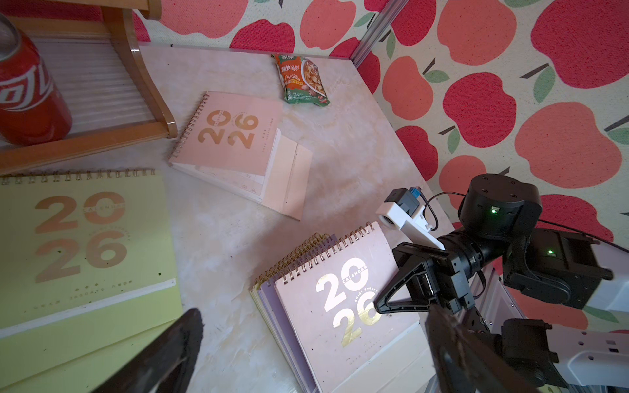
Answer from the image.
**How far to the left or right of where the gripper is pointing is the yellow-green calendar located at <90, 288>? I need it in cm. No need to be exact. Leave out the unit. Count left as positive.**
22

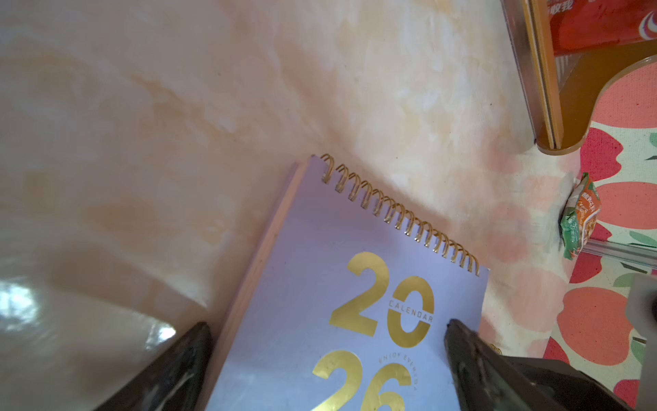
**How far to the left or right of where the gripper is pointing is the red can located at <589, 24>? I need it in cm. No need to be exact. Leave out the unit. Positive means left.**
-21

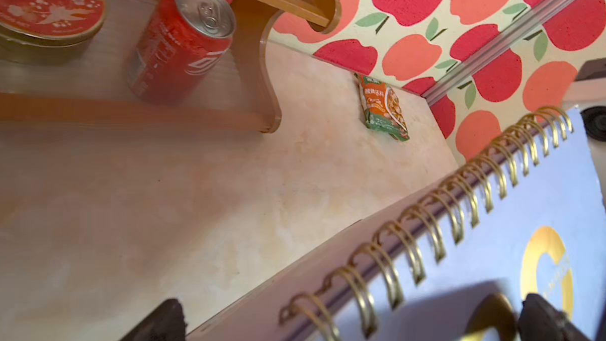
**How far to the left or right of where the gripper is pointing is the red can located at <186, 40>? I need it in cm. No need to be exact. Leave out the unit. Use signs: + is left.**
13

